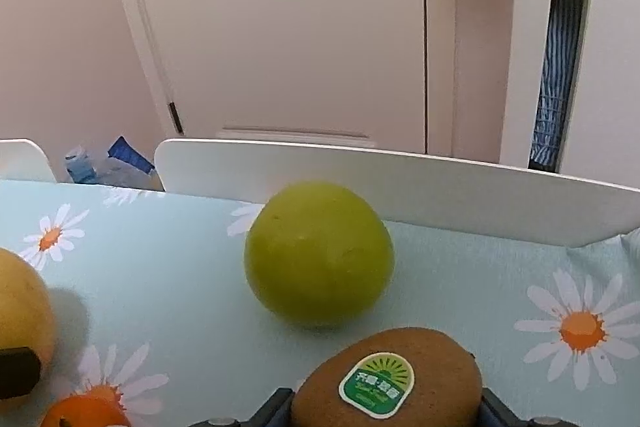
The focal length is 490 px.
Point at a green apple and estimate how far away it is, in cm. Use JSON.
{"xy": [320, 257], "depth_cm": 16.4}
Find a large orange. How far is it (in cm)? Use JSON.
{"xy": [77, 416], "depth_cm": 13.9}
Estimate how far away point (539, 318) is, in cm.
19.1
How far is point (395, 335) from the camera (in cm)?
13.6
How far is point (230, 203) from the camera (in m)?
0.243
